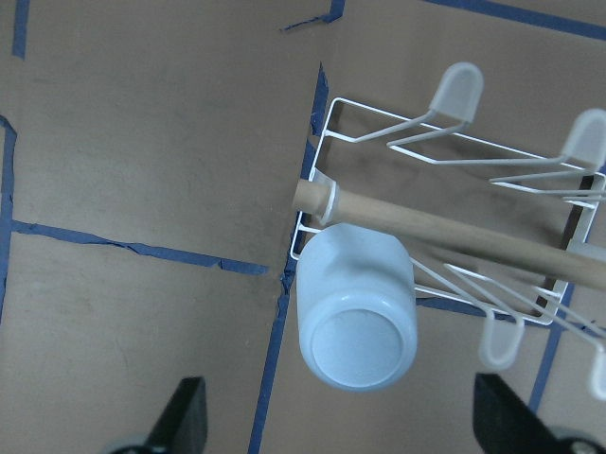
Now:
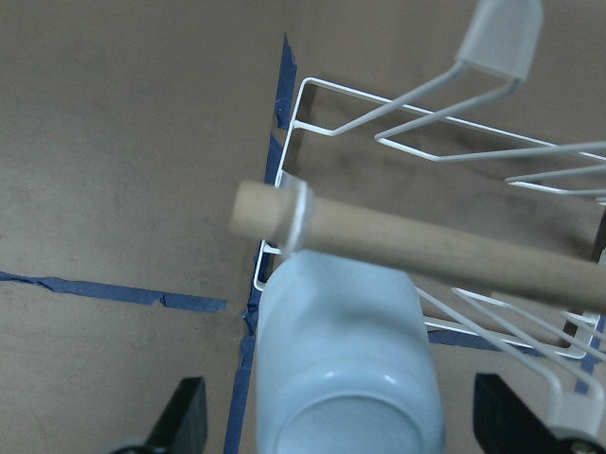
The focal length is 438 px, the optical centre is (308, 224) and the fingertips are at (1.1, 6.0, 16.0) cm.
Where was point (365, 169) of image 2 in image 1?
[379, 169]
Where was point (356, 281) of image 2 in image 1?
[365, 246]
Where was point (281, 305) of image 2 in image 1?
[314, 261]
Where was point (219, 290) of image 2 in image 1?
[262, 258]
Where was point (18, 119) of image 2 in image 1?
[118, 123]
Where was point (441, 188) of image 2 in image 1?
[438, 185]
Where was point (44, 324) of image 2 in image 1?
[130, 279]
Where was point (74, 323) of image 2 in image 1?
[152, 279]
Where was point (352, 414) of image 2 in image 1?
[359, 321]
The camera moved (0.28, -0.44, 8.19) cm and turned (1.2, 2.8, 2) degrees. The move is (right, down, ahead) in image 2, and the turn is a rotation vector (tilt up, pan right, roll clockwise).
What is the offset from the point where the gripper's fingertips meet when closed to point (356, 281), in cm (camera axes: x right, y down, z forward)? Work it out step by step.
In image 1: (365, 246)
Lens distortion: small
Without the rotation = (365, 246) rotated by (-1.2, -2.8, -2) degrees = (344, 253)
Shift in y = 253 - 281 = -28 px
Pixels from centre = 253 - 224 = 29 px
Depth = (focal length × move down - pixels from centre × move ahead) / shift = (438 × (-0.44) - 29 × 8.19) / (-28) = (-192.72 - 237.51) / (-28) = -430.23 / (-28) = 15.4 cm
Right of the camera = (x - centre x) × depth / focal length = (356 - 308) × 15.4 / 438 = 1.7 cm
Down from the camera = (y - centre y) × depth / focal length = (281 - 224) × 15.4 / 438 = 2.0 cm
From the fingertips = (right, down, depth) - fingertips = (1.7, 2.0, 15.4) - (1.1, 6.0, 16.0) = (0.6, -4.0, -0.6) cm
Between the fingers? no
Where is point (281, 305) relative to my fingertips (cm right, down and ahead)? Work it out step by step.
In image 1: (314, 261)
Lens distortion: small
Without the rotation = (314, 261) rotated by (-1.2, -2.8, -2) degrees = (294, 270)
Shift in y = 270 - 305 = -35 px
Pixels from centre = 270 - 224 = 46 px
Depth = (focal length × move down - pixels from centre × move ahead) / shift = (438 × (-0.44) - 46 × 8.19) / (-35) = (-192.72 - 376.74) / (-35) = -569.46 / (-35) = 16.3 cm
Right of the camera = (x - centre x) × depth / focal length = (281 - 308) × 16.3 / 438 = -1.0 cm
Down from the camera = (y - centre y) × depth / focal length = (305 - 224) × 16.3 / 438 = 3.0 cm
From the fingertips = (right, down, depth) - fingertips = (-1.0, 3.0, 16.3) - (1.1, 6.0, 16.0) = (-2.1, -3.0, 0.3) cm
Between the fingers? no
